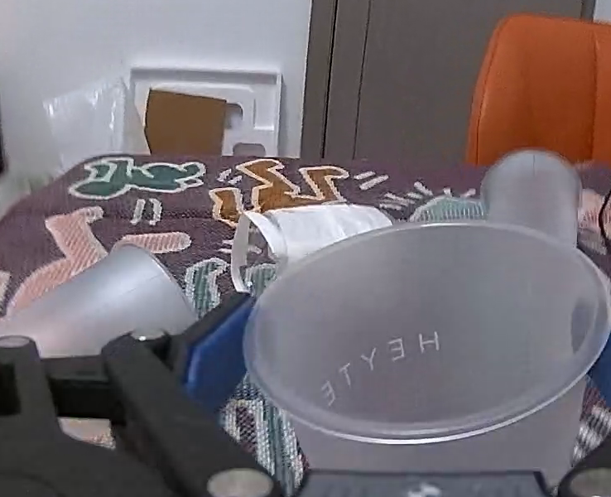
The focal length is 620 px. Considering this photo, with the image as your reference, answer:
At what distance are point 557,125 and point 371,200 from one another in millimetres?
450

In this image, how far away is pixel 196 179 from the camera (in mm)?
583

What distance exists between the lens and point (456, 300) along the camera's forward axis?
0.505ft

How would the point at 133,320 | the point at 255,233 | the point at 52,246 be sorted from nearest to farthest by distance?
the point at 133,320, the point at 255,233, the point at 52,246

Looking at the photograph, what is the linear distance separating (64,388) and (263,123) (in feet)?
5.709

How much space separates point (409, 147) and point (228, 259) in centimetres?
149.3

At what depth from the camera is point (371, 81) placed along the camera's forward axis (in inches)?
69.40

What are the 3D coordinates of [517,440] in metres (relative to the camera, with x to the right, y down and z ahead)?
(0.039, 0.039, 0.111)

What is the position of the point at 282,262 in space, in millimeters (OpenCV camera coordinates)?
(-13, 8, 356)

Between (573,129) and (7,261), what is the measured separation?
2.623ft

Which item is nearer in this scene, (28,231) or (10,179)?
(28,231)

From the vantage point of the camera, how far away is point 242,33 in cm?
169.3

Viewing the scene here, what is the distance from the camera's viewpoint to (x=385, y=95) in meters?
1.782

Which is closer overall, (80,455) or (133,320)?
(80,455)

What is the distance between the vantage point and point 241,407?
32.8cm

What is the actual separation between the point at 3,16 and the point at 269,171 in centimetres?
150.6

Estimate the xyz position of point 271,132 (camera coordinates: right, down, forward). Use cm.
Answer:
(-10.3, -34.0, 180.1)

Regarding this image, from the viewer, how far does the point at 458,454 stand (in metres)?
0.111

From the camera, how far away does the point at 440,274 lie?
15.5 cm

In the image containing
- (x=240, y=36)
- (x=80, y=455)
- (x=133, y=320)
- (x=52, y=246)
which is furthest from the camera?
(x=240, y=36)

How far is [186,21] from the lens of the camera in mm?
1674

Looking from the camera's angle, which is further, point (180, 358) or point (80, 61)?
point (80, 61)

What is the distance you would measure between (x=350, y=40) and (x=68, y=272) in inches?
56.90
